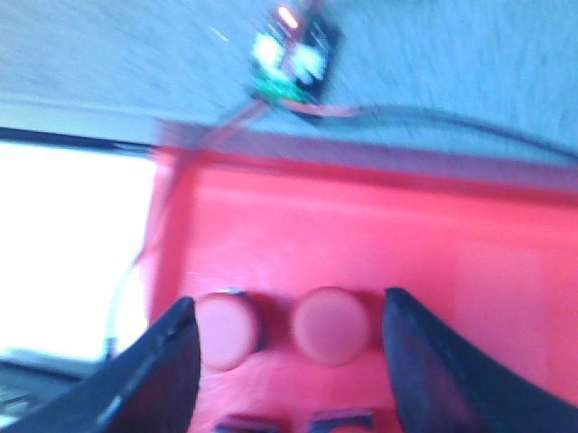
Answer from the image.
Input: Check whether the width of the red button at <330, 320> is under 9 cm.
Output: yes
